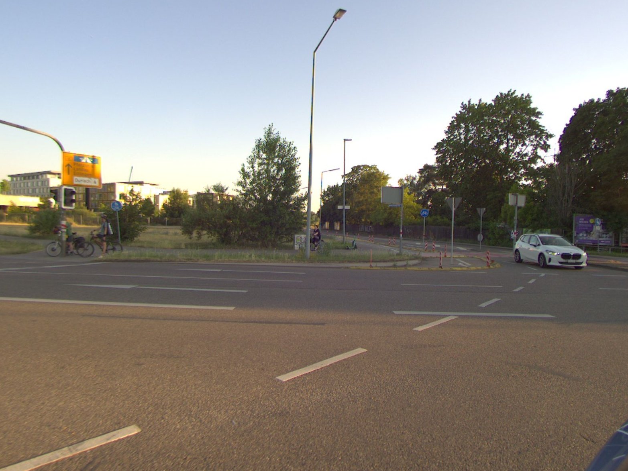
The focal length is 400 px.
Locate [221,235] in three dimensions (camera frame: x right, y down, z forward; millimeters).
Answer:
(-5800, 1, 25001)

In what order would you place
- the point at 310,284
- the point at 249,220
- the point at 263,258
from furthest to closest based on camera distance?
the point at 249,220 → the point at 263,258 → the point at 310,284

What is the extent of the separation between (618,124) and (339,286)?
36.3 meters

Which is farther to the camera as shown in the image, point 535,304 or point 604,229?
point 604,229

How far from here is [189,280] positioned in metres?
11.1

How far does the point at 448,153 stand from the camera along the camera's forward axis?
59.8m

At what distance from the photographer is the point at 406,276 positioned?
13372mm

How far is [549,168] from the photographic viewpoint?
142 ft

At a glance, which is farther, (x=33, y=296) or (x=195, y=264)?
(x=195, y=264)

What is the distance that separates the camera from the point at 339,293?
9312mm

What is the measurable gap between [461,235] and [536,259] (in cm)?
3280

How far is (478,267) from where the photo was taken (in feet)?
57.1

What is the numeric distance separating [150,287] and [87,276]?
3.14 m

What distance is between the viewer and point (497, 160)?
173ft

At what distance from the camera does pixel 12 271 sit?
40.1 ft

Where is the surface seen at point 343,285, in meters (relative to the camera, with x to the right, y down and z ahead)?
(0.79, 1.29, 10.82)

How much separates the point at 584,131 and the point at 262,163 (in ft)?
107

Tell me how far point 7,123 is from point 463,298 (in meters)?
18.3

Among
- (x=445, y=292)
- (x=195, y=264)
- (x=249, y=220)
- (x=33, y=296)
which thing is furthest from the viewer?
(x=249, y=220)

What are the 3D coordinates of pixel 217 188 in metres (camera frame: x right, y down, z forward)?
(-6.23, -2.93, 25.45)

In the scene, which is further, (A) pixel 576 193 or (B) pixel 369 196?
(B) pixel 369 196

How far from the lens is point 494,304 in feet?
27.6

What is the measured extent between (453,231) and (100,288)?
5022cm
